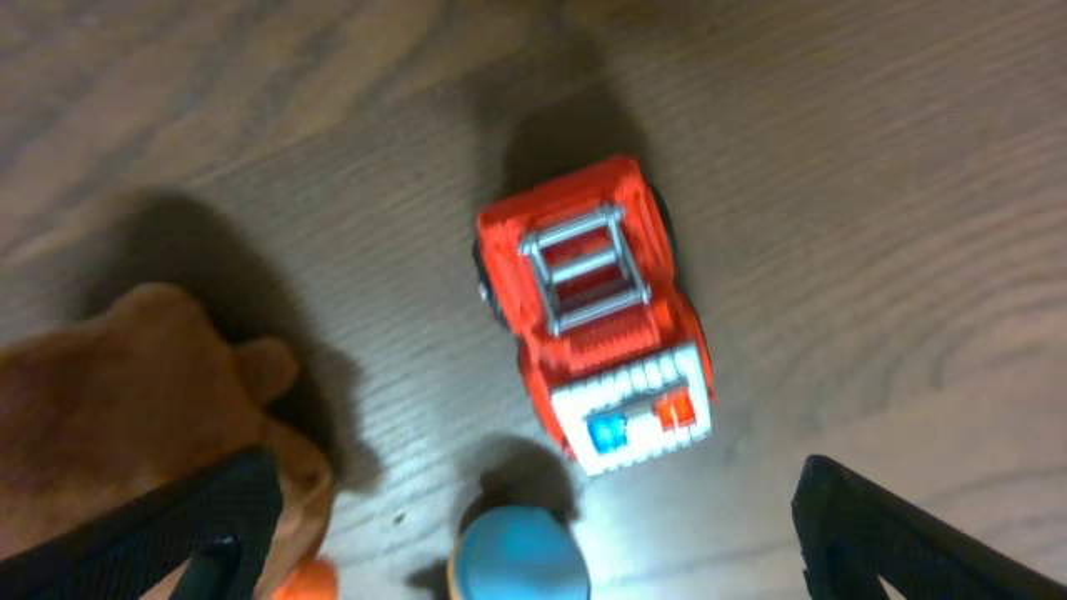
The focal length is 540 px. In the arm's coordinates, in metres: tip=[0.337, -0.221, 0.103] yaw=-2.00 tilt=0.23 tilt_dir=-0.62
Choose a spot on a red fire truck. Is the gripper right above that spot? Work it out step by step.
Red fire truck: pixel (596, 309)
Where the gripper would land: (519, 370)
Offset right in the picture ≈ 0.020 m
Offset up in the picture ≈ 0.021 m
Picture right, in the arm's axes = (cos(yaw), sin(yaw)) = (cos(-2.00), sin(-2.00)) = (-0.416, -0.909)
Picture up, in the arm's axes = (-sin(yaw), cos(yaw)) = (0.909, -0.416)
Move = offset right × picture right + offset up × picture up = 0.020 × (-0.416, -0.909) + 0.021 × (0.909, -0.416) = (0.011, -0.027) m
Goal = tip + move = (0.337, -0.221) + (0.011, -0.027) = (0.348, -0.248) m
Distance to move = √(0.011² + (-0.027)²) = 0.029 m
Lined up (within 0.02 m)? 0.029 ≥ 0.02, so no
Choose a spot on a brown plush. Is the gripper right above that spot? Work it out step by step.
Brown plush: pixel (135, 415)
Where the gripper would land: (519, 370)
Offset right in the picture ≈ -0.109 m
Offset up in the picture ≈ -0.011 m
Picture right, in the arm's axes = (cos(yaw), sin(yaw)) = (cos(-2.00), sin(-2.00)) = (-0.416, -0.909)
Picture up, in the arm's axes = (-sin(yaw), cos(yaw)) = (0.909, -0.416)
Move = offset right × picture right + offset up × picture up = -0.109 × (-0.416, -0.909) + (-0.011) × (0.909, -0.416) = (0.035, 0.104) m
Goal = tip + move = (0.337, -0.221) + (0.035, 0.104) = (0.372, -0.117) m
Distance to move = √(0.035² + 0.104²) = 0.110 m
Lined up (within 0.02 m)? 0.110 ≥ 0.02, so no
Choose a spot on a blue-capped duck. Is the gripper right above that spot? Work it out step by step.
Blue-capped duck: pixel (520, 559)
Where the gripper would land: (519, 370)
Offset right in the picture ≈ 0.001 m
Offset up in the picture ≈ -0.077 m
Picture right, in the arm's axes = (cos(yaw), sin(yaw)) = (cos(-2.00), sin(-2.00)) = (-0.416, -0.909)
Picture up, in the arm's axes = (-sin(yaw), cos(yaw)) = (0.909, -0.416)
Move = offset right × picture right + offset up × picture up = 0.001 × (-0.416, -0.909) + (-0.077) × (0.909, -0.416) = (-0.070, 0.031) m
Goal = tip + move = (0.337, -0.221) + (-0.070, 0.031) = (0.267, -0.190) m
Distance to move = √((-0.070)² + 0.031²) = 0.077 m
Lined up (within 0.02 m)? 0.077 ≥ 0.02, so no
